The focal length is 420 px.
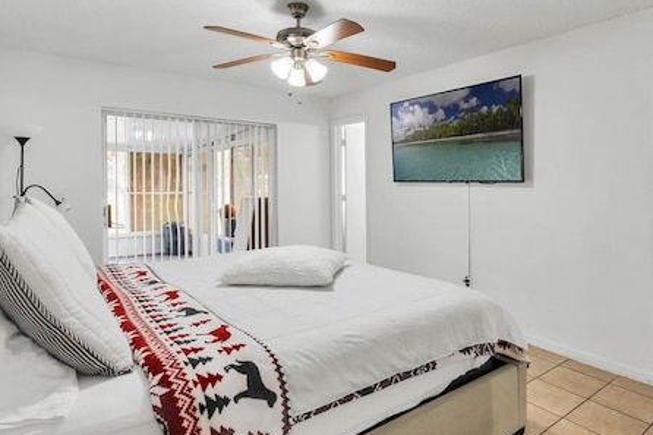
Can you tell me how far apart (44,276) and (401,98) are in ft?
11.9

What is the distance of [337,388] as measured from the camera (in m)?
1.46

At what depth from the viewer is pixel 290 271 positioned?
229 centimetres

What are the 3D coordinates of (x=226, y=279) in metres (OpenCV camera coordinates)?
(-0.54, 0.33, 2.35)

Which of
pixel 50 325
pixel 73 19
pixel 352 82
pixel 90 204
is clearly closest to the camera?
pixel 50 325

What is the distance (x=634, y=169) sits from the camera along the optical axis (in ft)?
8.53

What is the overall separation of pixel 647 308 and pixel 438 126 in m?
2.08

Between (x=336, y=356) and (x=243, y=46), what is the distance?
2601 mm

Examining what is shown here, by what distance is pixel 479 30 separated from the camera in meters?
2.83

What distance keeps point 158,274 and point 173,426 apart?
1.59m

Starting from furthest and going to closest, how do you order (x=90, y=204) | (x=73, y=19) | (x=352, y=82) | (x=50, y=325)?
(x=352, y=82) > (x=90, y=204) > (x=73, y=19) > (x=50, y=325)

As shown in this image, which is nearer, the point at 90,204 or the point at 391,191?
the point at 90,204

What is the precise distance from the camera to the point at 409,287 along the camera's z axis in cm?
220

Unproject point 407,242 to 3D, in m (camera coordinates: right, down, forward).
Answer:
(0.84, 0.25, 4.28)

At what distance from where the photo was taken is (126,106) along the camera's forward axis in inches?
149

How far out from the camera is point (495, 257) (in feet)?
11.4

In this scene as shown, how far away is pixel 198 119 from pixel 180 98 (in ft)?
0.85

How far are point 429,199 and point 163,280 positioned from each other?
251 centimetres

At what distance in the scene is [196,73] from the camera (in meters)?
3.99

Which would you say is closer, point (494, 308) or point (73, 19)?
point (494, 308)

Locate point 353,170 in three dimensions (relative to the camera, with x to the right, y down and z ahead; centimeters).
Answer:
(38, -64, 560)

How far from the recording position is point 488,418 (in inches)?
76.4

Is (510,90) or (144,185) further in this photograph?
(144,185)
